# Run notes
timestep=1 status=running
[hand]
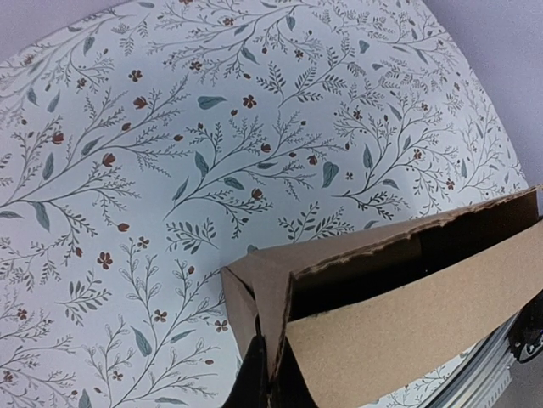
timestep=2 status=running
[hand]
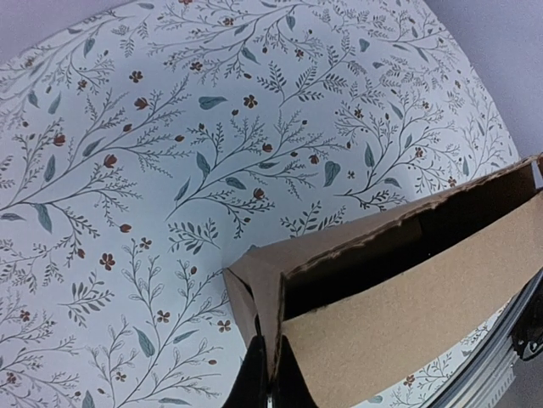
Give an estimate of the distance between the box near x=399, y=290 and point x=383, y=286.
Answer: Around 0.009 m.
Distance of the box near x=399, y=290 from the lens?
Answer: Somewhere near 0.118 m.
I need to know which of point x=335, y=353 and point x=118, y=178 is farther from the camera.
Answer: It's point x=118, y=178.
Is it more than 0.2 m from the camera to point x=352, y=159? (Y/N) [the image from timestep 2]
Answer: Y
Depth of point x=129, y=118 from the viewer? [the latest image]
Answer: The depth is 0.289 m.
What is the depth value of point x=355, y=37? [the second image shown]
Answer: Maybe 0.386 m.
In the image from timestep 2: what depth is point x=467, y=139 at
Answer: The camera is 0.405 m from point x=467, y=139.
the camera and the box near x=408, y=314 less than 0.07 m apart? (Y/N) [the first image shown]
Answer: N
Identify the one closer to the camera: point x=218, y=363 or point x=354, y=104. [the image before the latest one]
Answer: Point x=218, y=363 is closer.
